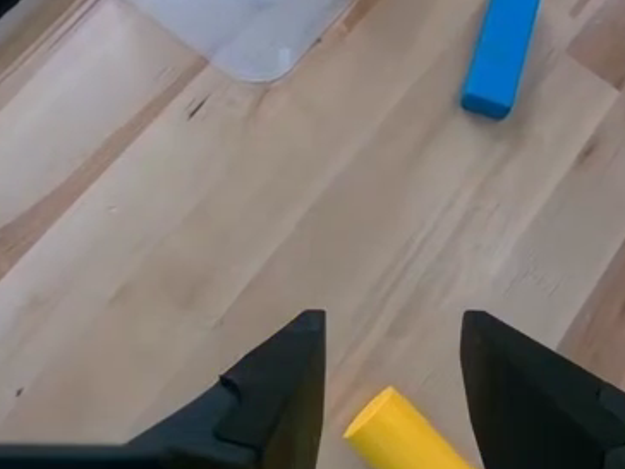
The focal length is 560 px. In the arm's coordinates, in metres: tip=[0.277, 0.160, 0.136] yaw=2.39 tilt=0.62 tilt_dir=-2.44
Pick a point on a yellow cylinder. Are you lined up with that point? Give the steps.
Yellow cylinder: pixel (419, 464)
Where the gripper would land if lowered vertically: (348, 371)
Error right in the picture ≈ 0.027 m
Error up in the picture ≈ -0.038 m
Picture right, in the arm's axes = (cos(yaw), sin(yaw)) = (cos(2.39), sin(2.39)) = (-0.731, 0.683)
Picture up, in the arm's axes = (-sin(yaw), cos(yaw)) = (-0.683, -0.731)
Move = error right · picture right + error up · picture up = 0.027 · (-0.731, 0.683) + (-0.038) · (-0.683, -0.731) = (0.006, 0.046) m
Goal = tip + move = (0.277, 0.160) + (0.006, 0.046) = (0.283, 0.206) m
Distance to move = √(0.006² + 0.046²) = 0.046 m
Lined up (within 0.02 m)? 0.046 ≥ 0.02, so no
